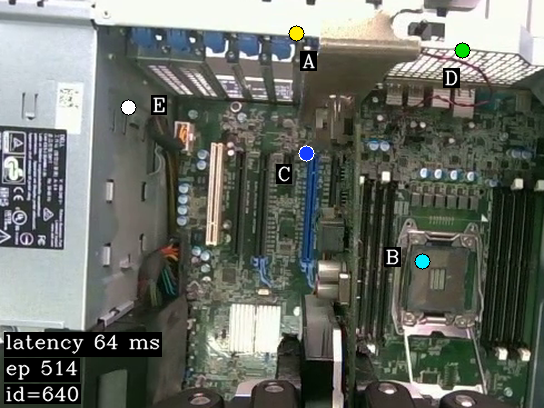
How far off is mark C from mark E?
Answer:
6.1 inches
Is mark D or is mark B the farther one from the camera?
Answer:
Mark B
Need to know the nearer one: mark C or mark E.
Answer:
Mark E
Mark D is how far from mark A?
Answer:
3.6 inches
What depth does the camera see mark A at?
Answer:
9.0 inches
